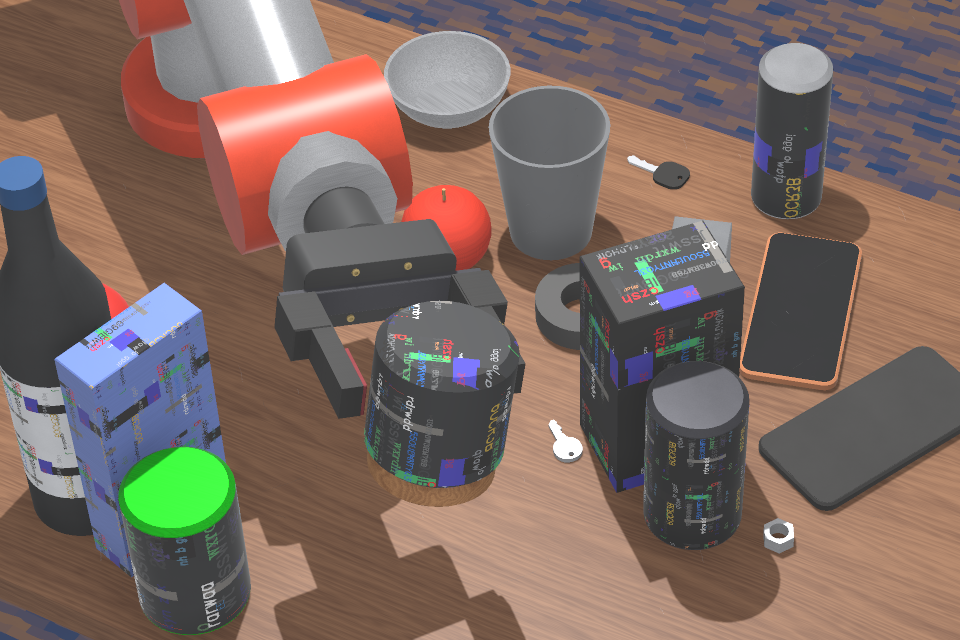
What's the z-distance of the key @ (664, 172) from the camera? approximately 1.97m
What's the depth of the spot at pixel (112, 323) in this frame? approximately 1.62m
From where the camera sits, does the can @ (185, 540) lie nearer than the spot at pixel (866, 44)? yes
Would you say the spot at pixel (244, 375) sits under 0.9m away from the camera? no
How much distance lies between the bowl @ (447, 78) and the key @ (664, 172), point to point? approximately 0.20m
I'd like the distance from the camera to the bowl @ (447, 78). approximately 2.05m
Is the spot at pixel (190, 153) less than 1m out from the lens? no
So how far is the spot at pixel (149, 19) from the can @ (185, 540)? approximately 0.46m
